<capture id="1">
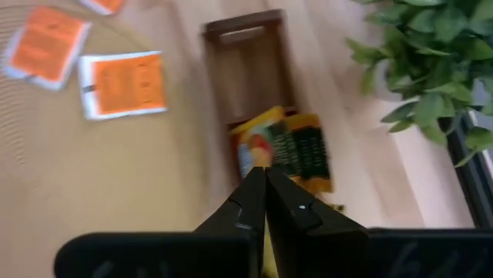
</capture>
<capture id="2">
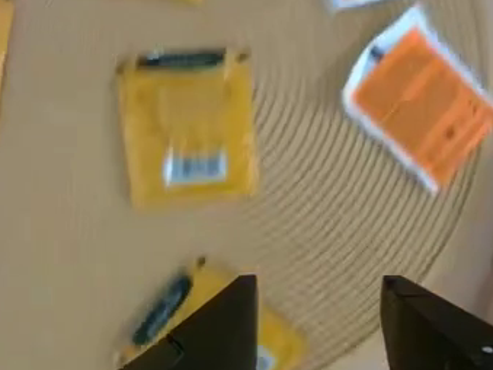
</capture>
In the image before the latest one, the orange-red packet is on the left.
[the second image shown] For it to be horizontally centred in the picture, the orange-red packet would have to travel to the left.
